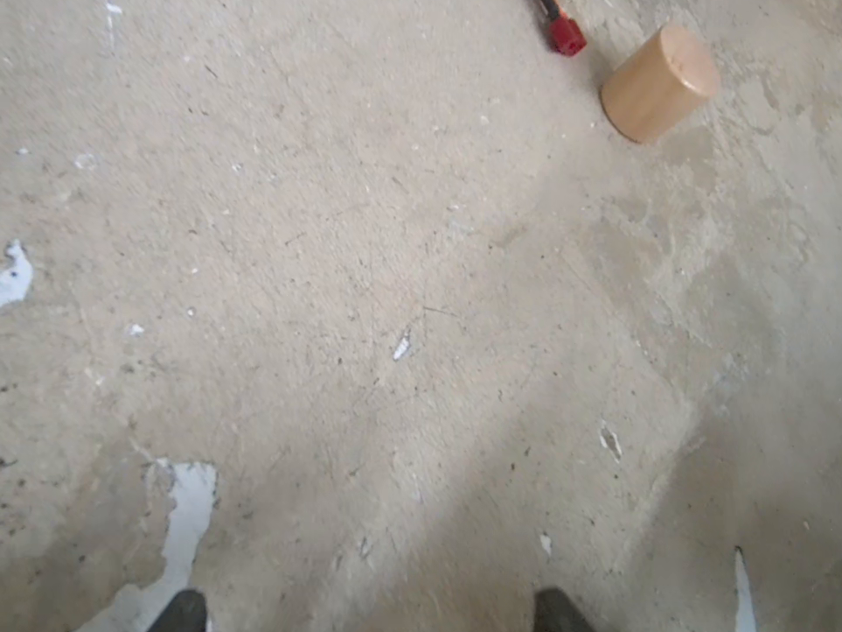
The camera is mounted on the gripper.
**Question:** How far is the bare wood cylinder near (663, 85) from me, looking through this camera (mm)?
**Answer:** From the viewpoint of this photo, the bare wood cylinder near (663, 85) is 210 mm away.

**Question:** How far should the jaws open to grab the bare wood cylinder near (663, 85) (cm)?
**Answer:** The width across the bare wood cylinder near (663, 85) works out to 2.8 cm.

